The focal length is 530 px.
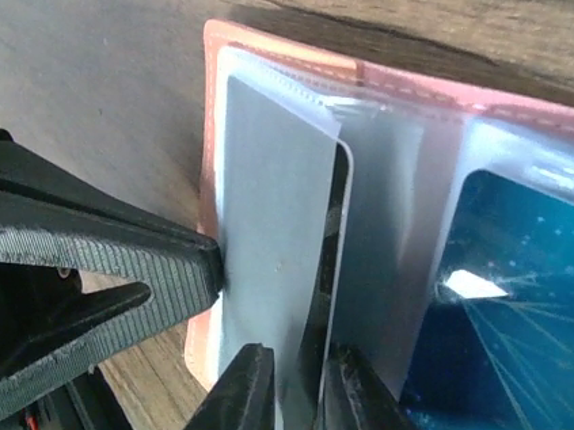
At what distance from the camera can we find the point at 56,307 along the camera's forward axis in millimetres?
158

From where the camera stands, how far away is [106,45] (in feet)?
0.65

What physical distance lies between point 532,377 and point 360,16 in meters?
0.07

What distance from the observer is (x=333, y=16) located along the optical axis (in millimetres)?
101

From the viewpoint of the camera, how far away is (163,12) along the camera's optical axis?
15.7 centimetres

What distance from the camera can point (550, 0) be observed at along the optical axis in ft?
0.23

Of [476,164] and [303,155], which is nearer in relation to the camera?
[476,164]

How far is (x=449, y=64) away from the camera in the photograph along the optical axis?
8.2cm

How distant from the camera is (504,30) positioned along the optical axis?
7.4cm

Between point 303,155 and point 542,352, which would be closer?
point 542,352

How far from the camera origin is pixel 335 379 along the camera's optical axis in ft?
0.27

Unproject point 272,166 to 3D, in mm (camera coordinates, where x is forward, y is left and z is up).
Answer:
(103, 3, 10)

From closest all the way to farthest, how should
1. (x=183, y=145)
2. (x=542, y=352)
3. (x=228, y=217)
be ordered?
(x=542, y=352) < (x=228, y=217) < (x=183, y=145)

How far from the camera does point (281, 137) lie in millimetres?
99

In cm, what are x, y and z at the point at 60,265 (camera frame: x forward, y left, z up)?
(12.4, 5.3, -1.2)

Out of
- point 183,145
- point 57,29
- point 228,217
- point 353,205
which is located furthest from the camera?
point 57,29

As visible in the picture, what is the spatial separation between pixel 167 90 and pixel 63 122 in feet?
0.39

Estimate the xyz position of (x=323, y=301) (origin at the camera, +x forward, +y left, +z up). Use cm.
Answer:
(9.3, -0.6, -1.5)

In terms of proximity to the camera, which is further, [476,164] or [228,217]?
[228,217]

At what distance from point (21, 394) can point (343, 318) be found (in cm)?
9.4

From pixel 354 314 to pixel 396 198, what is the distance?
0.072ft

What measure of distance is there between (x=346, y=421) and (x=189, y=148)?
0.340ft

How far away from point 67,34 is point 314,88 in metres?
0.19
